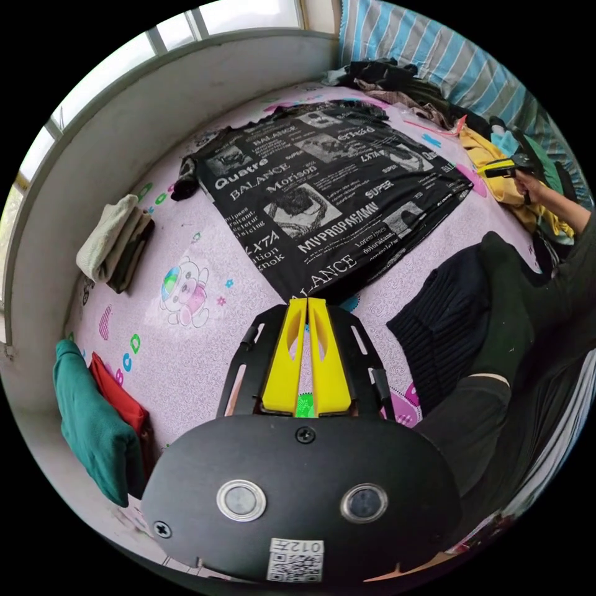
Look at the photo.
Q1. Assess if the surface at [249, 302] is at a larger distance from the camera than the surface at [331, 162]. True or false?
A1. false

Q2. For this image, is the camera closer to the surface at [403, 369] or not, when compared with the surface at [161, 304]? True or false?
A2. true

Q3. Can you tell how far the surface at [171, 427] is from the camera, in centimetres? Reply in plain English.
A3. 24.0 cm, roughly.

